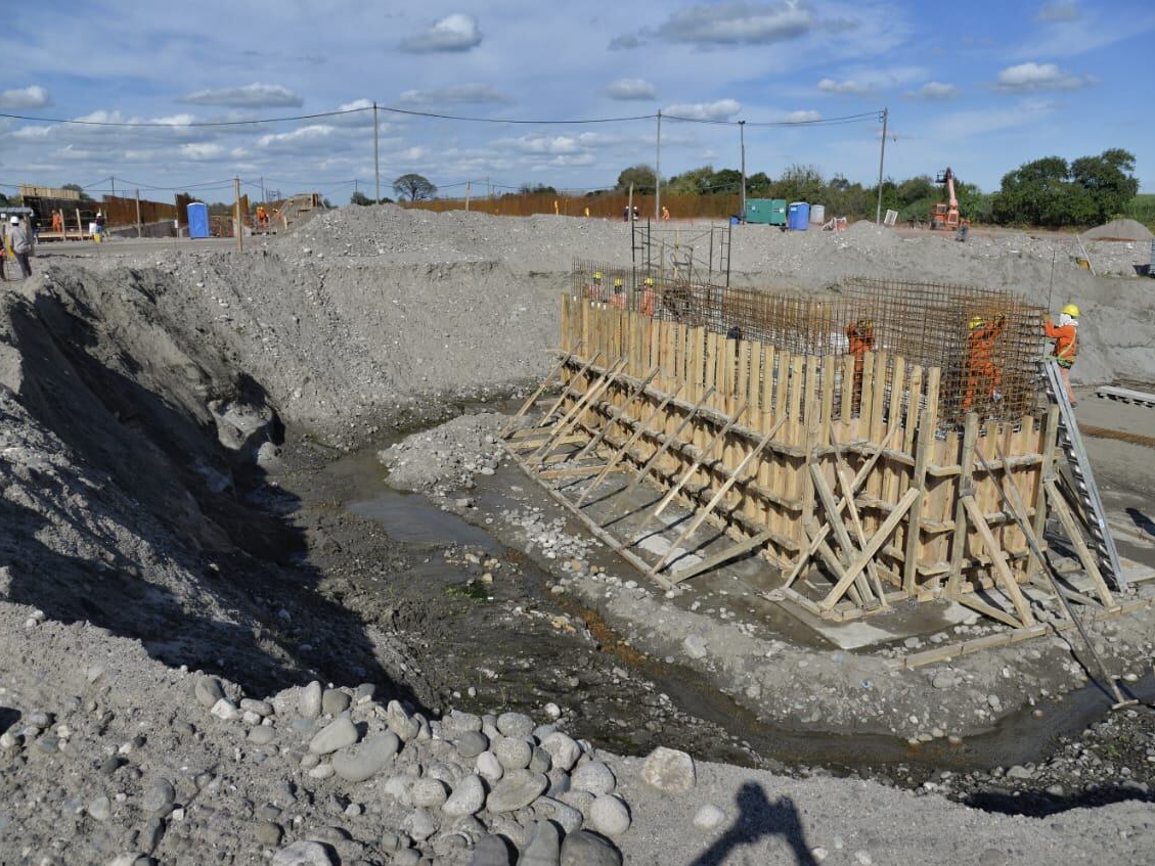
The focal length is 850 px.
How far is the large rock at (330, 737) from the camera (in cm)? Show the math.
Edges: (308, 750), (356, 727)
Physical span ≈ 34.0 cm
Span in the image = √((356 − 308)² + (750 − 727)²) = 53 px
Distance from the camera = focal length × physical span / span in the image = 850 × 34.0 / 53 = 545.3 cm
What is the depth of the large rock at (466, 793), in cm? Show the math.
Edges: (442, 805), (483, 805)
Physical span ≈ 24.8 cm
Span in the image = 483 − 442 = 41 px
Distance from the camera = focal length × physical span / span in the image = 850 × 24.8 / 41 = 514.1 cm
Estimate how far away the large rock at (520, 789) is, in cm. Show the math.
Edges: (487, 797), (547, 784)
Physical span ≈ 38.8 cm
Span in the image = √((547 − 487)² + (797 − 784)²) = 61 px
Distance from the camera = focal length × physical span / span in the image = 850 × 38.8 / 61 = 540.7 cm
